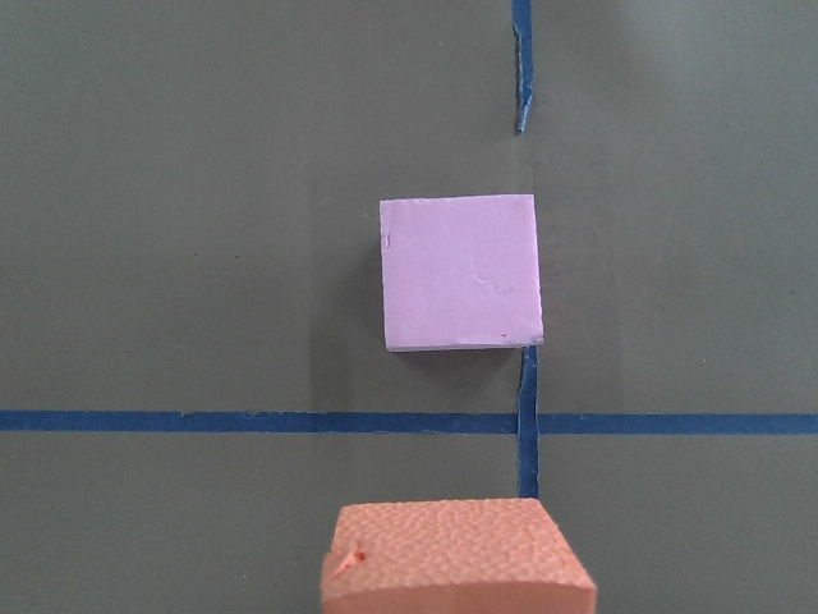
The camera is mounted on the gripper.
Operator: the orange block at (459, 558) vs the pale pink block at (462, 270), which is further away
Robot: the pale pink block
Operator: Hey, how wide's the pale pink block at (462, 270)? (Unit: cm) A rough figure will do.
Robot: roughly 6 centimetres
